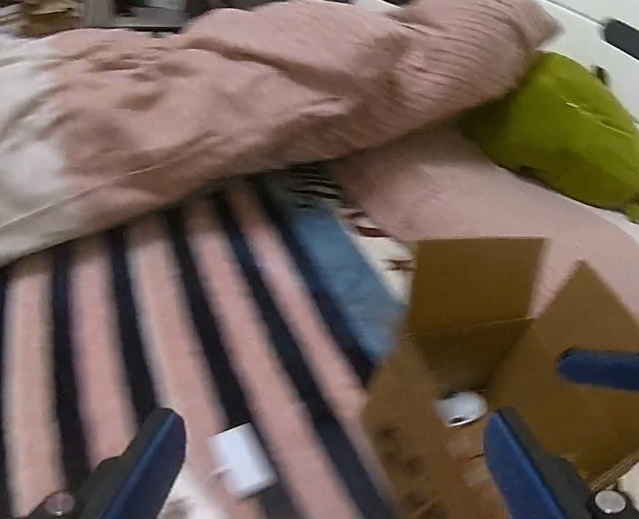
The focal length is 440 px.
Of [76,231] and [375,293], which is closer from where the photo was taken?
[76,231]

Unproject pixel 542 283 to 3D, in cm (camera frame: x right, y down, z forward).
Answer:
(24.0, 2.3, 43.1)

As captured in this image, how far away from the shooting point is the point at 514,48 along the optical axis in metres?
0.55

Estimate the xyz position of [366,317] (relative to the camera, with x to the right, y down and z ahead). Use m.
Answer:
(0.049, 0.060, 0.456)

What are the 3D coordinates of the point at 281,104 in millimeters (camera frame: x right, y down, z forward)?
(-43, -176, 472)

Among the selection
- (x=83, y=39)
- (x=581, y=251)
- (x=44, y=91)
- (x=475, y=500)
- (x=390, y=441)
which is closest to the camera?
(x=475, y=500)

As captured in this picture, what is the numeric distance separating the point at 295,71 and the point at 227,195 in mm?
192

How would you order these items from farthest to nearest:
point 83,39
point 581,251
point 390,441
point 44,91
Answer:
1. point 83,39
2. point 581,251
3. point 44,91
4. point 390,441

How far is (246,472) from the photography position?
289mm

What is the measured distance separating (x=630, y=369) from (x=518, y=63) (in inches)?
21.72

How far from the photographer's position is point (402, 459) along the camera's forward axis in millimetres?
281

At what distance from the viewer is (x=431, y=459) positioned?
24.2cm

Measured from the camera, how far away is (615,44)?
61.8 cm

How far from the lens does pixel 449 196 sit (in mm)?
550

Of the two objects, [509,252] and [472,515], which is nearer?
[472,515]

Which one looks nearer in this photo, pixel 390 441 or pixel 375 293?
pixel 390 441

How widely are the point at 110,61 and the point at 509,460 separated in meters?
0.59

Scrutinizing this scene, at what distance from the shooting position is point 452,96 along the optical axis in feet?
1.81

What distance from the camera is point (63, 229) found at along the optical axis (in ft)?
1.30

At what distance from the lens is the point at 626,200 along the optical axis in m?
0.56

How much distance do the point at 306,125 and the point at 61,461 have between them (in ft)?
1.37

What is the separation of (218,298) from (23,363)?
8.00 inches

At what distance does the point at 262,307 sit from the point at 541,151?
0.48m
